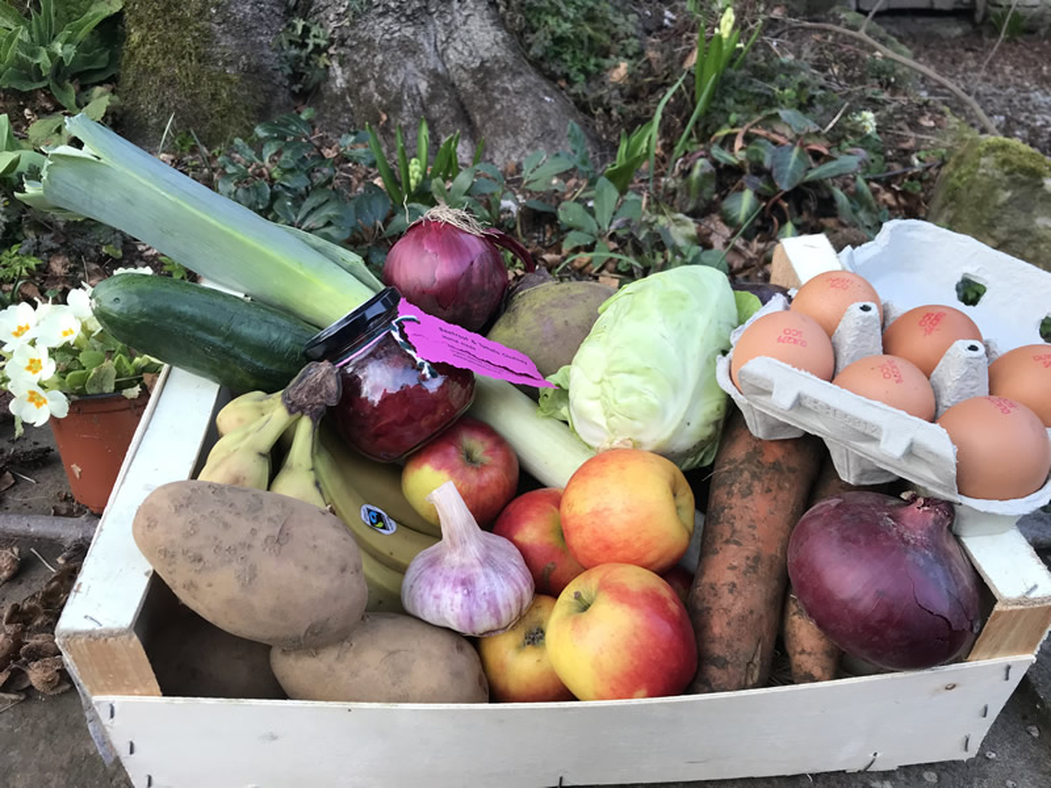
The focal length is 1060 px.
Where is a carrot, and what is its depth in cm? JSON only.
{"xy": [748, 553], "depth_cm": 54.3}
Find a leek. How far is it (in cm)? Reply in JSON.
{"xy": [259, 264], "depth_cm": 61.1}
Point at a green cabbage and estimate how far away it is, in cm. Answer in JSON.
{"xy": [653, 368], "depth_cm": 56.0}
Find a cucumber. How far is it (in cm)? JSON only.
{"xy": [204, 331], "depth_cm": 56.9}
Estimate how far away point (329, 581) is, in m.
0.474
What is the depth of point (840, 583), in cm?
48.3
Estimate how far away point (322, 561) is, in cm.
47.5
